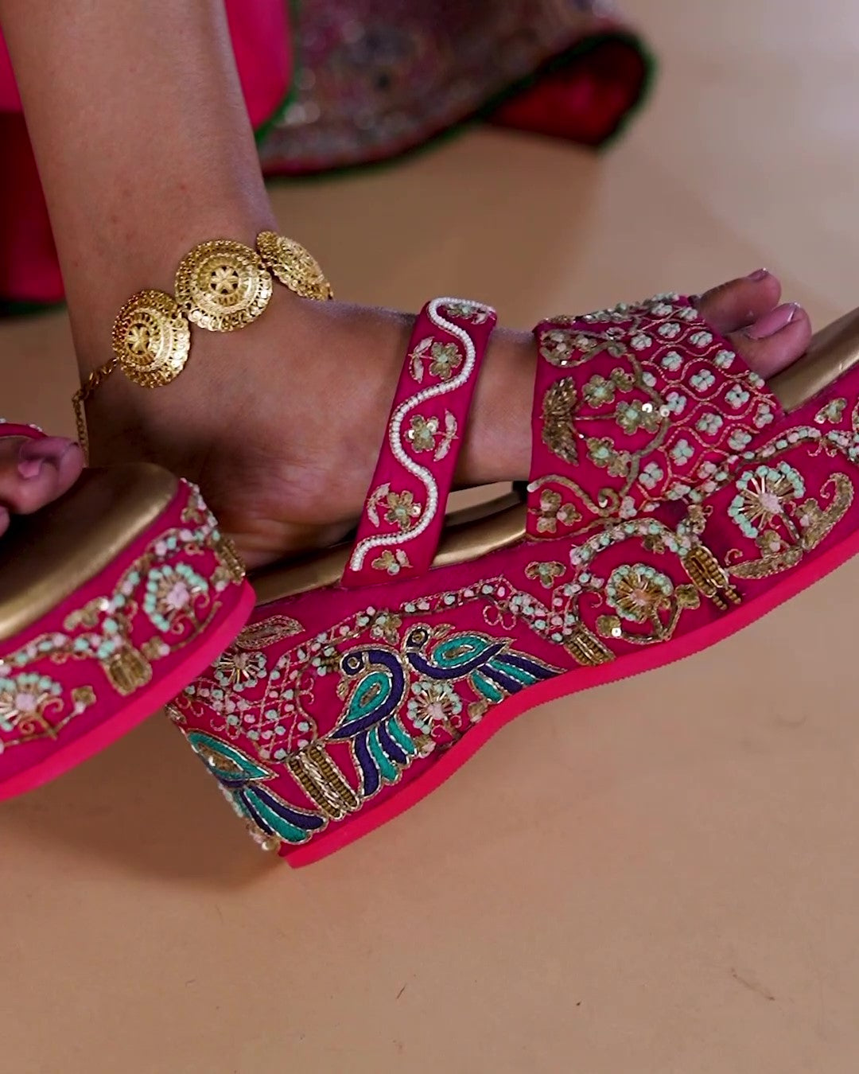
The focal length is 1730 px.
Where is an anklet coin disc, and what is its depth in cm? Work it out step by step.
Location: (223, 285)
Edges: (176, 281), (270, 290)
Apparent size = √((270 − 176)² + (290 − 281)²) = 94 px
Real size ≈ 2.8 cm
Distance = focal length × real size / apparent size = 1730 × 2.8 / 94 = 51.5 cm
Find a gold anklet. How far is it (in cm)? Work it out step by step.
Location: (203, 304)
Edges: (72, 396), (302, 246)
Apparent size = √((302 − 72)² + (396 − 246)²) = 275 px
Real size ≈ 8.2 cm
Distance = focal length × real size / apparent size = 1730 × 8.2 / 275 = 51.6 cm
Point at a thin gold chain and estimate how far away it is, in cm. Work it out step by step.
Location: (85, 396)
Edges: (83, 457), (112, 358)
Apparent size = √((112 − 83)² + (457 − 358)²) = 103 px
Real size ≈ 3.2 cm
Distance = focal length × real size / apparent size = 1730 × 3.2 / 103 = 53.7 cm
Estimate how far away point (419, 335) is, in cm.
50.5
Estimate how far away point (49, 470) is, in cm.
46.6
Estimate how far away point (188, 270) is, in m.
0.52
